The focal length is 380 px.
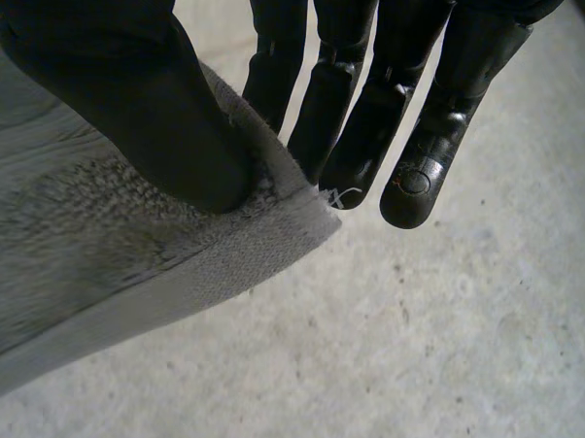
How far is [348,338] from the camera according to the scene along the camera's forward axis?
58.0 centimetres

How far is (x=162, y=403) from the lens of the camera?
0.506 meters

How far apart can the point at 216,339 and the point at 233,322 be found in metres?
0.033

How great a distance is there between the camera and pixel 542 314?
67.0 cm

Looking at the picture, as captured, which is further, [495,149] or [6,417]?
[495,149]

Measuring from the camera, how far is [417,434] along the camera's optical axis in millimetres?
575

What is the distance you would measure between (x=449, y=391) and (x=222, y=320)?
1.221 feet

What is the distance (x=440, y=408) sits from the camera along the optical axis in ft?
1.935

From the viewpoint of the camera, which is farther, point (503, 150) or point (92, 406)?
point (503, 150)

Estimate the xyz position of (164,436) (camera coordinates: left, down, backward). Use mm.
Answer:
(168, 287, -499)

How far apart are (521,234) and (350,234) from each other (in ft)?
1.077

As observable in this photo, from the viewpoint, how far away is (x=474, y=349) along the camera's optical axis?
0.622 meters

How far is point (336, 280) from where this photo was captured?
0.594 m

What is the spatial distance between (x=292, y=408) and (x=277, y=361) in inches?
2.76

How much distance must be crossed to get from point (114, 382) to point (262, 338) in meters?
0.205

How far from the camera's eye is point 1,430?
0.446 metres

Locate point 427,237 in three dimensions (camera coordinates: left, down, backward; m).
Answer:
(-0.224, 0.031, -0.640)

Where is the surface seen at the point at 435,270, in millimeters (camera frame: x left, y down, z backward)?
(-236, 85, -632)

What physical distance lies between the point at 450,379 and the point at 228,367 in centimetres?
34.7

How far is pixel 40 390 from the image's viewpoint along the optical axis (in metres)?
0.466

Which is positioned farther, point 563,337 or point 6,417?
point 563,337
